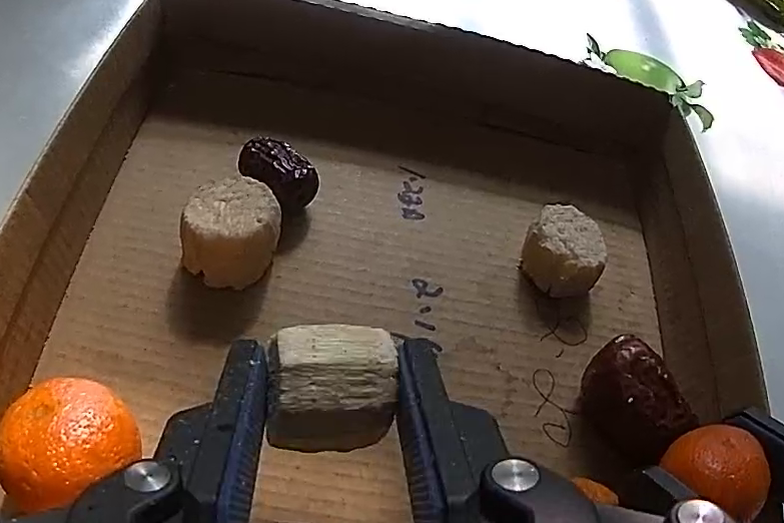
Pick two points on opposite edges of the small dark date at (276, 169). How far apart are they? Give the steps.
Physical size ≈ 2.8 cm
Endpoints: (249, 139), (309, 205)
Apparent size = √((309 − 249)² + (205 − 139)²) = 89 px
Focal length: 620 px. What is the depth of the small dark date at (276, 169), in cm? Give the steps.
Distance from the camera = focal length × physical size ÷ apparent size = 620 × 2.8 ÷ 89 = 19.5 cm
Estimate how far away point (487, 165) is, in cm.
21.9
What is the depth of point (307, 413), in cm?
10.8
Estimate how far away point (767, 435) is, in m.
0.12
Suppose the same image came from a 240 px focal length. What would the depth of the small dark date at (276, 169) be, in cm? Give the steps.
Distance from the camera = focal length × physical size ÷ apparent size = 240 × 2.8 ÷ 89 = 7.6 cm
